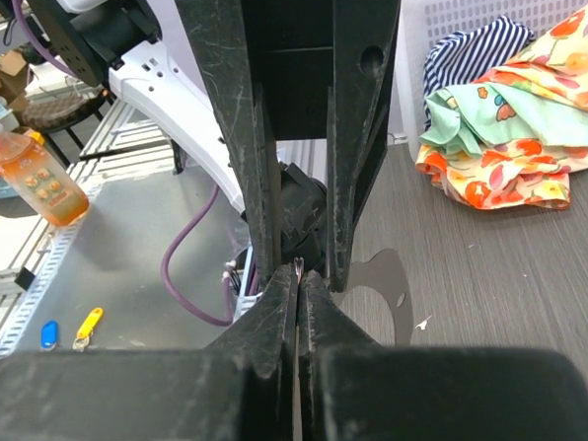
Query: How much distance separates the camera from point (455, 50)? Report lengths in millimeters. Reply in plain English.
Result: The z-distance from the camera to point (455, 50) is 571mm.
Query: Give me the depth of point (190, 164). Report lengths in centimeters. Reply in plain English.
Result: The camera sees point (190, 164) at a depth of 80.0cm.
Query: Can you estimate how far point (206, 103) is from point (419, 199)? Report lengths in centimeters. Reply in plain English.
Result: The direct distance between point (419, 199) and point (206, 103) works out to 31.0cm.
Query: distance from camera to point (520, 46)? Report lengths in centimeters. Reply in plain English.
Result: The depth of point (520, 46) is 56.7cm.
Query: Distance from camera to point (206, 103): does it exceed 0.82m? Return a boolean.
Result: false
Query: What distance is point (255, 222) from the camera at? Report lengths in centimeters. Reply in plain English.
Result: From the viewpoint of this photo, point (255, 222) is 15.1cm away.
